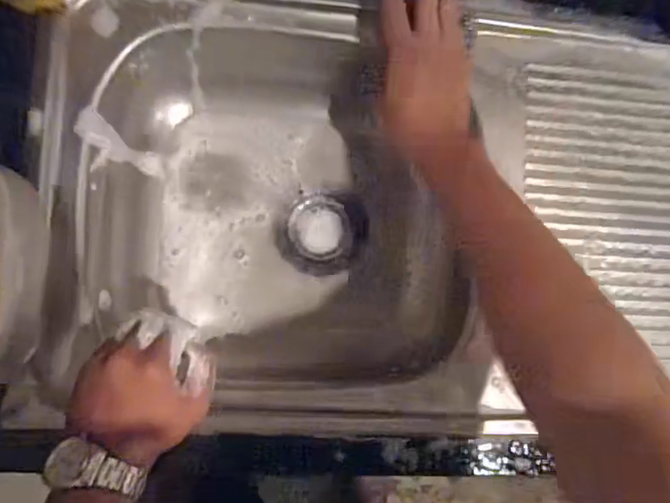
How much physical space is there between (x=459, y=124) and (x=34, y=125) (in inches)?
15.19

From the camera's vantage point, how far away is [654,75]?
0.56 metres

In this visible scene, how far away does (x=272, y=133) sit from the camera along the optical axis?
0.64 meters

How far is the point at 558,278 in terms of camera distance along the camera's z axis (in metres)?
0.39

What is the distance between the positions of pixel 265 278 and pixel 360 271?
0.11 meters

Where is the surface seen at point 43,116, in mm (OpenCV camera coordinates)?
(-254, -117, 518)

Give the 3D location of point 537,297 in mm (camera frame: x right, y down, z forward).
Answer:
(153, 35, 394)

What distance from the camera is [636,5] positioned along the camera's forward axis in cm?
56.6

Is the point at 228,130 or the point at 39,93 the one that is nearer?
the point at 39,93

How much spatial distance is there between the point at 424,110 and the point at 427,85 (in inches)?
0.87

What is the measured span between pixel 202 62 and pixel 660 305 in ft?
1.84

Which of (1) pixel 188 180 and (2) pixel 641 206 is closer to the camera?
(2) pixel 641 206

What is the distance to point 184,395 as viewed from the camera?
45.5 centimetres

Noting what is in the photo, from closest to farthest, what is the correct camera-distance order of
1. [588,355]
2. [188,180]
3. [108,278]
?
[588,355] < [108,278] < [188,180]

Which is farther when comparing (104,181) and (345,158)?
(345,158)

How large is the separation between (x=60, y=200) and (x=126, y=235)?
0.243ft

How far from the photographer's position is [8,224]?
0.44m

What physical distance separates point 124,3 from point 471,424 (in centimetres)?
51.1

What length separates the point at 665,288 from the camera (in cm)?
53.6

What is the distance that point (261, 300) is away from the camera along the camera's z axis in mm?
618

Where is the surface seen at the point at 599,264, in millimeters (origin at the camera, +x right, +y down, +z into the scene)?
(270, 13, 532)

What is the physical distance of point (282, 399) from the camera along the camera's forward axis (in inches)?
20.11

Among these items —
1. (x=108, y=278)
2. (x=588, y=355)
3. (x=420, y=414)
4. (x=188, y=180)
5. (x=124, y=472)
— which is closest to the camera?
(x=588, y=355)
